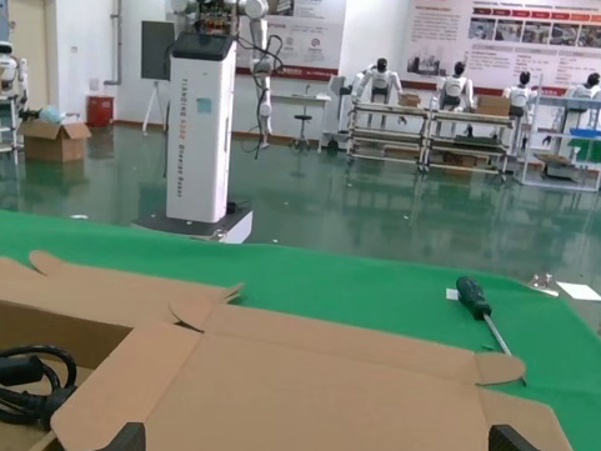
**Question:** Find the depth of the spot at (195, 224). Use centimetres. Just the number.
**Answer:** 258.3

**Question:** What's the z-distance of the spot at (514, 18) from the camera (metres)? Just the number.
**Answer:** 6.209

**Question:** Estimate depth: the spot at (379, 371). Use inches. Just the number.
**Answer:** 15.6

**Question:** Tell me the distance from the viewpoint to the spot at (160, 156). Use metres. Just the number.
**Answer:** 5.830

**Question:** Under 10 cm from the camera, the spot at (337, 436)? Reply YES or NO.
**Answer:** NO

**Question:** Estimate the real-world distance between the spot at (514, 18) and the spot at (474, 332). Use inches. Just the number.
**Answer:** 263.7

